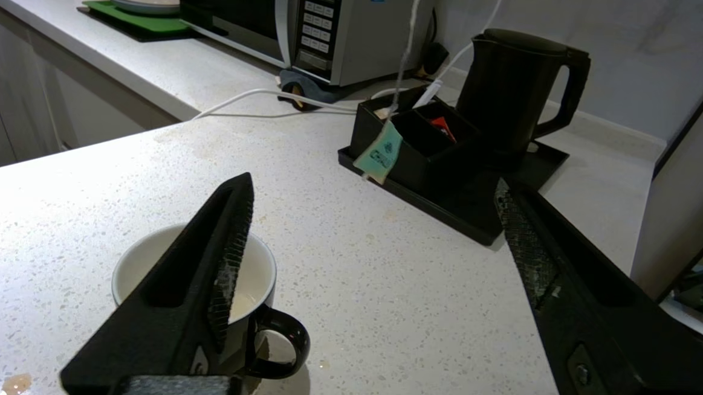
The black tray at (440, 208) is at a depth of 0.479 m.
The camera's distance to the kettle at (509, 93) comes out to 0.572 m.
From where the picture was taken, the cup at (255, 269) is about 0.262 m away.
The Euclidean distance from the microwave at (330, 26) to the kettle at (509, 93) measures 0.318 m.
Measured point to point, point (688, 176) and point (8, 327) are 1.022 m apart.
The actual distance between the green tag at (382, 153) and the black tray at (440, 208) is close to 0.099 m.
